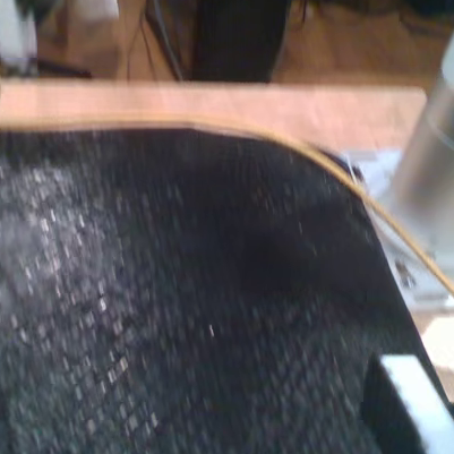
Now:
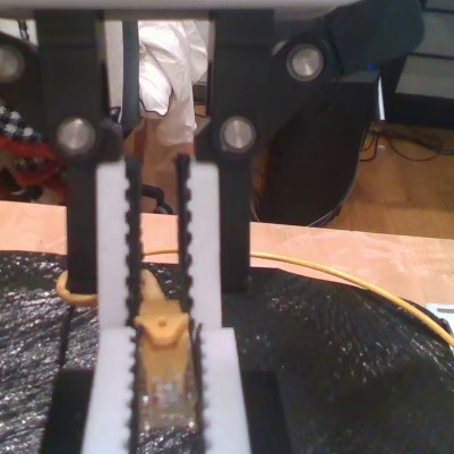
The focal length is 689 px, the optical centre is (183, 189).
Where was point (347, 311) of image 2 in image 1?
[257, 163]
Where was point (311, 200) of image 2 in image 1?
[241, 70]
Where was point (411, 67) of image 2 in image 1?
out of view
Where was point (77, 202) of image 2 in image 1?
moved
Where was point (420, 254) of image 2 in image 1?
[335, 106]
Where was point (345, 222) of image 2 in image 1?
hidden
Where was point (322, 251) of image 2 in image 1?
[238, 111]
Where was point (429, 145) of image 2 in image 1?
[357, 7]
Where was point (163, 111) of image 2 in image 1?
out of view
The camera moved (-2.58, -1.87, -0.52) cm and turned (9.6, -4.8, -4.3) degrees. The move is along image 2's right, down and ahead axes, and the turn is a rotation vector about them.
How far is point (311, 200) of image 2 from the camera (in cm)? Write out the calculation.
Same point in image 1: (241, 70)
Lens distortion: small
Corrected for the turn = (241, 70) rotated by (-9.6, 4.8, 4.3) degrees = (303, 193)
Shift in x = 303 - 311 = -8 px, too small to triangulate
Estimated depth ≈ 195.7 cm
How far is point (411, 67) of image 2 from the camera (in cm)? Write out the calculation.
Same point in image 1: out of view, so can't triangulate
Estimated depth ≈ 246.0 cm
